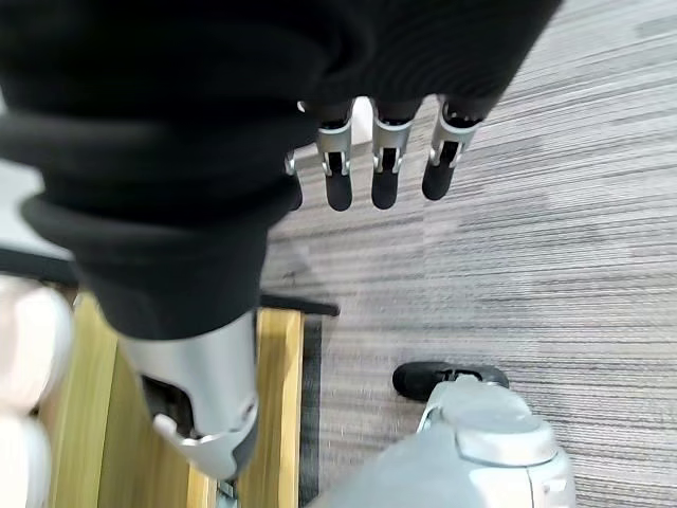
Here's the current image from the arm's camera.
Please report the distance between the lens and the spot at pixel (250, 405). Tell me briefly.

I'd say 8.4 centimetres.

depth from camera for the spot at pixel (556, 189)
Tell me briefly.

Approximately 54.1 centimetres.

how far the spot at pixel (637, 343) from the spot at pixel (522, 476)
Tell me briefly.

Close to 41.8 centimetres.

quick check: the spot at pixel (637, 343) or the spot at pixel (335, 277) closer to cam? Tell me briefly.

Should be the spot at pixel (637, 343).

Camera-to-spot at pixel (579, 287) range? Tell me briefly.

It's 50.4 centimetres away.

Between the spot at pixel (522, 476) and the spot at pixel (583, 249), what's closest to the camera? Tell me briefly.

That would be the spot at pixel (522, 476).

